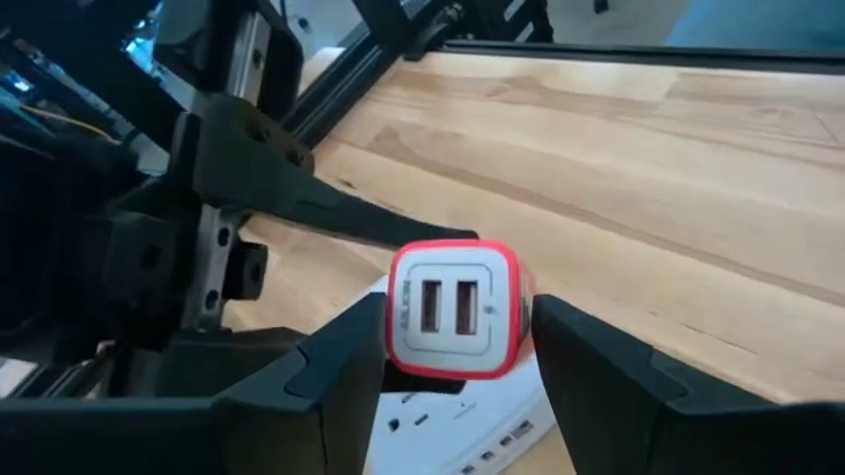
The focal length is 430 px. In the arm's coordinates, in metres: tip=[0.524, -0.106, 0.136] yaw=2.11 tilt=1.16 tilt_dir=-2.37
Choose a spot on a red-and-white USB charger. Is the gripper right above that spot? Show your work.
Red-and-white USB charger: pixel (453, 327)
Spot straight below the gripper: (465, 316)
Error right in the image ≈ 0.001 m
Error up in the image ≈ -0.009 m
Image right, in the arm's axes = (cos(yaw), sin(yaw)) = (cos(2.11), sin(2.11)) = (-0.513, 0.858)
Image up, in the arm's axes = (-sin(yaw), cos(yaw)) = (-0.858, -0.513)
Move = error right · image right + error up · image up = 0.001 · (-0.513, 0.858) + (-0.009) · (-0.858, -0.513) = (0.007, 0.005) m
New position = tip + move = (0.524, -0.106) + (0.007, 0.005) = (0.531, -0.101) m
Length of the move = √(0.007² + 0.005²) = 0.009 m
Lined up (within 0.02 m)? 0.009 < 0.02, so yes
